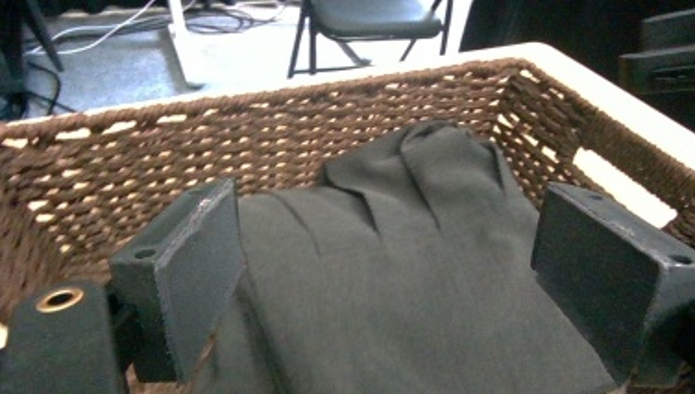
the point at column 163, row 12 depth from viewpoint ... 1.88 metres.
deeper of the cloth at column 422, row 285 and the point at column 618, row 17 ... The point at column 618, row 17.
point-to-point distance the cloth at column 422, row 285–the point at column 163, row 12 ... 2.09 metres.
straight-line distance the basket at column 239, row 126 to the point at column 618, row 17 ... 1.54 metres.
farther one between the point at column 52, row 56 and the basket at column 239, row 126 ... The point at column 52, row 56.
the point at column 2, row 65 → the point at column 437, row 191 length ... 1.48 metres.
the point at column 2, row 65 depth (from camera) ... 1.20 metres.
